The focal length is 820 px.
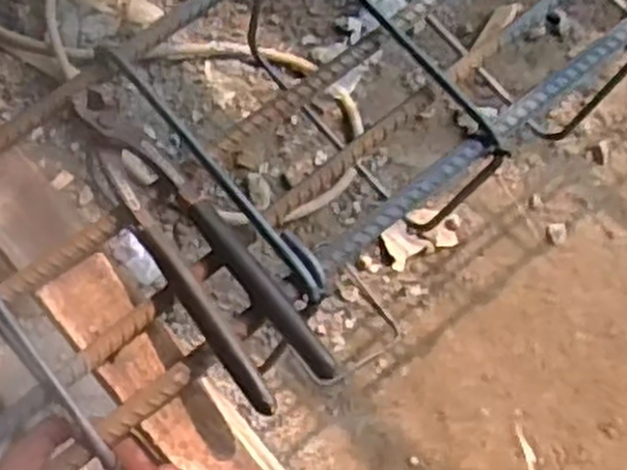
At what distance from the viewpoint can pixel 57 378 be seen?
1.412ft

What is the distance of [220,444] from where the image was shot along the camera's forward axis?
1.473ft

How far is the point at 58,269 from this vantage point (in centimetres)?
45.9

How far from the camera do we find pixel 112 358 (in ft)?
1.492

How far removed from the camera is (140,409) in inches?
17.20

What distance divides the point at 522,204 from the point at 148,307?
1202mm

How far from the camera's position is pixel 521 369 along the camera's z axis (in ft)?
4.756

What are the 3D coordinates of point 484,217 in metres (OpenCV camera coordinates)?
(0.282, -0.025, 1.515)

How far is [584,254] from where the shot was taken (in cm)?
154.2

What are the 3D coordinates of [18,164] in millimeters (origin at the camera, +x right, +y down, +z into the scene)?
(-182, -44, 487)

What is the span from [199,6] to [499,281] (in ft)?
3.477

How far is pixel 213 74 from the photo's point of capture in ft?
5.202

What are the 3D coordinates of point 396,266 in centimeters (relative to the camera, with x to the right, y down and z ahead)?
(13.3, 5.7, 147.4)

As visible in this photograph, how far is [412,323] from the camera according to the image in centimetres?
143.2

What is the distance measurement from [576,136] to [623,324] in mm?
346

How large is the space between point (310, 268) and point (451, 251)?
3.422 feet

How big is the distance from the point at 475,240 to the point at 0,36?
0.996 metres
